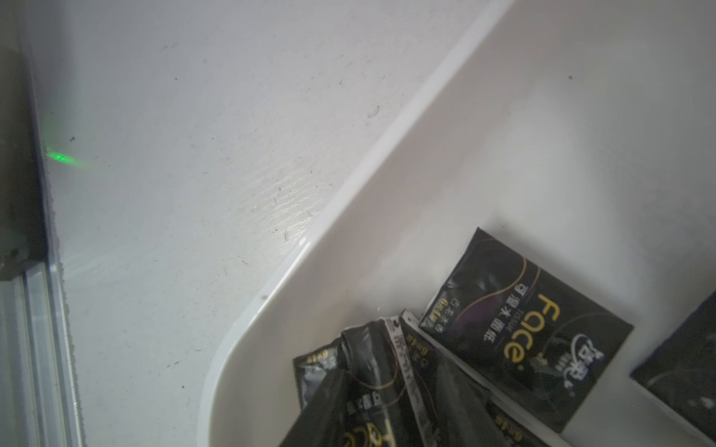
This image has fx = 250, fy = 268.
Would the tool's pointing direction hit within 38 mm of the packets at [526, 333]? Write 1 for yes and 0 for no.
0

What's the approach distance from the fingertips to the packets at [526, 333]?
13 mm

